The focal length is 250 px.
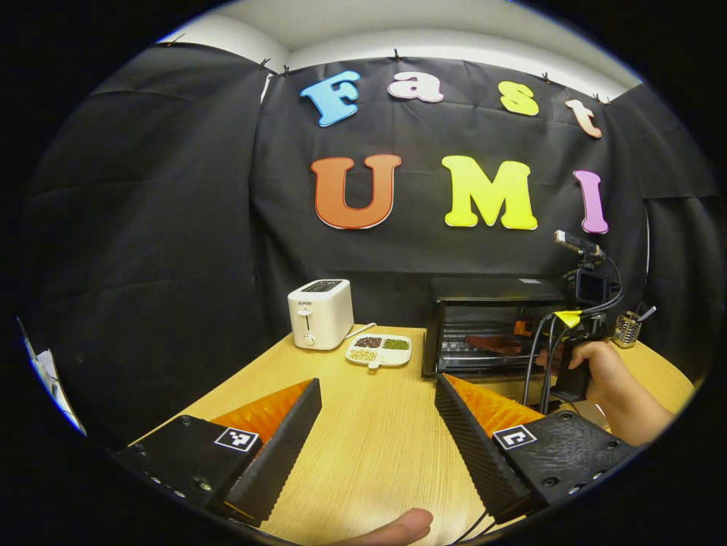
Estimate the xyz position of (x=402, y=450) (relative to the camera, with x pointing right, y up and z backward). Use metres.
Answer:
(0.047, -0.273, -0.240)

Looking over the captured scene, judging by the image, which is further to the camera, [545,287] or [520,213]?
[520,213]

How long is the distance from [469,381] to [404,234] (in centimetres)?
51.1

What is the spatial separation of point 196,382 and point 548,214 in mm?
1301

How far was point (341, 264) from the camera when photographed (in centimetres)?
76.9

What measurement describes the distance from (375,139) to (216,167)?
0.526 m

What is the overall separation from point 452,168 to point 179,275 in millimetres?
886

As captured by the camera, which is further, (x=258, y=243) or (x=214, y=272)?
(x=258, y=243)

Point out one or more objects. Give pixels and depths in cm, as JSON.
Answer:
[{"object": "black electric oven", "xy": [489, 292], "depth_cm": 40.3}, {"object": "wooden table", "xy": [367, 447], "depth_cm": 25.1}, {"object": "white toaster", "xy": [320, 313], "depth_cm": 52.1}]

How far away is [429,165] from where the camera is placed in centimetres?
69.9

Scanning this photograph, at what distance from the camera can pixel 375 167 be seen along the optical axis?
0.722 metres

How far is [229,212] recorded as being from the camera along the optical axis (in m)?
0.641

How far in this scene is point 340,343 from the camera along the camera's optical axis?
589 mm

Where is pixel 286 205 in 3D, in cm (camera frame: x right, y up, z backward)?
(-25.7, 25.1, -74.7)

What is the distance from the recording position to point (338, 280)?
69.0 cm

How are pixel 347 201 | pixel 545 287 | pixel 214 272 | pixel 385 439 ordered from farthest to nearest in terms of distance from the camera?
1. pixel 347 201
2. pixel 214 272
3. pixel 545 287
4. pixel 385 439

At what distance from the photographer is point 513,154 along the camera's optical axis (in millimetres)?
636

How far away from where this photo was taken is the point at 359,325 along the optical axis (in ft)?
2.393
